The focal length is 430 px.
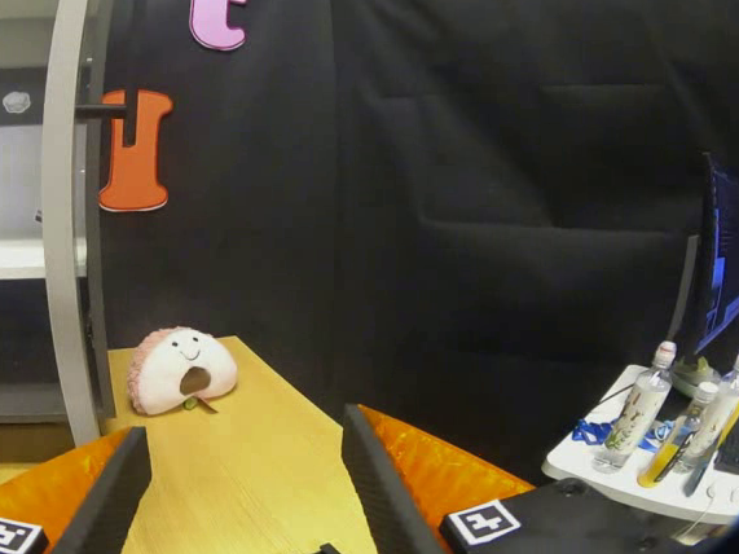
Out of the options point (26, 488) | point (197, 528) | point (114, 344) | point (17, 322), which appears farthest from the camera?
point (114, 344)

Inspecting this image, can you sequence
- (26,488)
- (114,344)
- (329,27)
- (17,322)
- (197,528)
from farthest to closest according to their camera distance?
(329,27)
(114,344)
(17,322)
(197,528)
(26,488)

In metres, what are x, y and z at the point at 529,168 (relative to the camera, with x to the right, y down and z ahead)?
(0.376, -0.255, 0.854)

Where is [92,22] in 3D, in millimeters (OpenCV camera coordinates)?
(-273, -319, 289)

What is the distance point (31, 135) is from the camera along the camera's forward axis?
49.5 cm

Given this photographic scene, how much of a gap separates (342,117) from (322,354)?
0.794 meters

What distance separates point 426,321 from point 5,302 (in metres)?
0.969

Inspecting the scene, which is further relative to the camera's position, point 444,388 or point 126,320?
point 444,388

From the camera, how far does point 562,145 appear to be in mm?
795

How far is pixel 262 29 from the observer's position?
35.22 inches

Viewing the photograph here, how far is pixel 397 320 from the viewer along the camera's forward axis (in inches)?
43.74

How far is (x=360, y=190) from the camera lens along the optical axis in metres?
1.098

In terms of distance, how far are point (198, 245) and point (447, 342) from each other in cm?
68.0

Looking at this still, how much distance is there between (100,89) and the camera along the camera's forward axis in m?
0.324

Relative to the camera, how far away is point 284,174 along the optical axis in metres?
1.022

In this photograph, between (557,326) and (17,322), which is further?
(557,326)

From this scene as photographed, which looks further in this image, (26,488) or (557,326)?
(557,326)

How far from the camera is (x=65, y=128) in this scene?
14.8cm

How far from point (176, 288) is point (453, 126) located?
80.3 cm

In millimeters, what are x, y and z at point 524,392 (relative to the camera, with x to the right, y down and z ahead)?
(406, 319, 948)

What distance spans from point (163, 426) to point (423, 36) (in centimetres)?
116.0

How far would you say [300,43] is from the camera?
0.968m

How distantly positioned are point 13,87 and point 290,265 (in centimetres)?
83.4
